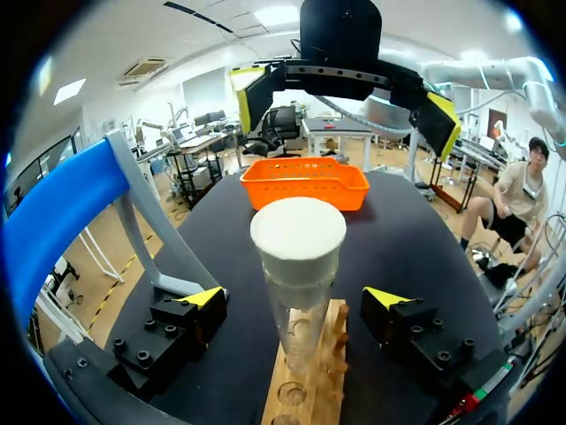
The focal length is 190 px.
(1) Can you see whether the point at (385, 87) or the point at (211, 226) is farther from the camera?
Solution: Farther: the point at (211, 226)
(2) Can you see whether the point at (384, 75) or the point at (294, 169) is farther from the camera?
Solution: Farther: the point at (294, 169)
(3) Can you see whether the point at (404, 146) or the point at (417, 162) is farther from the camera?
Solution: Farther: the point at (404, 146)
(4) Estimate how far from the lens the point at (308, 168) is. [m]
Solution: The point at (308, 168) sits about 0.512 m away.
